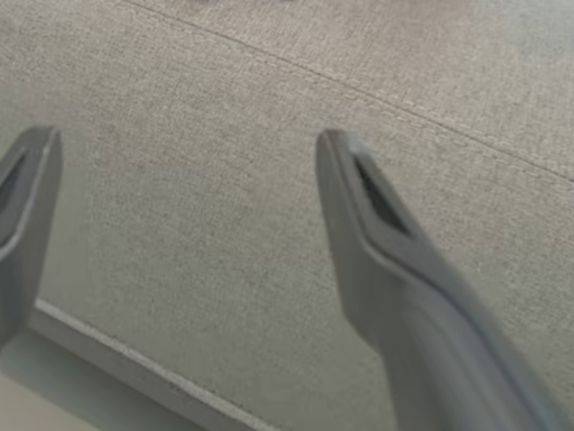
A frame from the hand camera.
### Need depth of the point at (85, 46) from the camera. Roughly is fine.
12in

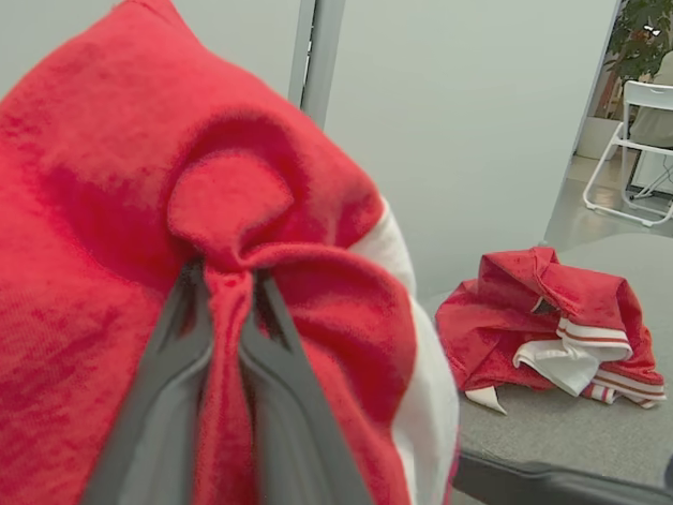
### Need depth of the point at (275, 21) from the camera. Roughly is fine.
27in

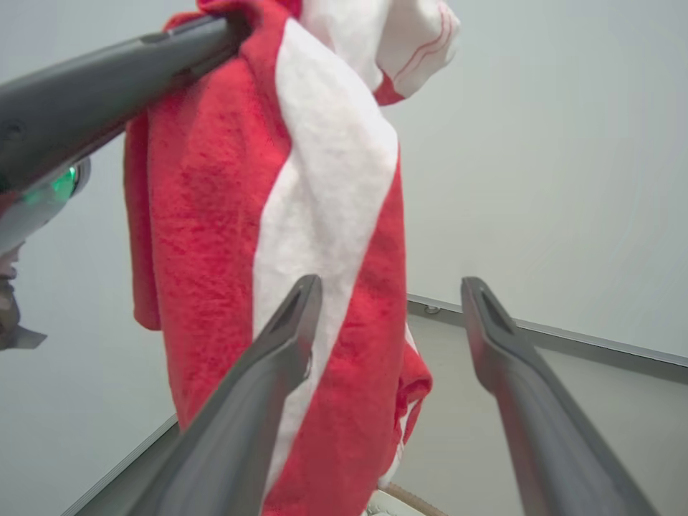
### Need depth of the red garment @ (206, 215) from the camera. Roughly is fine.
5in

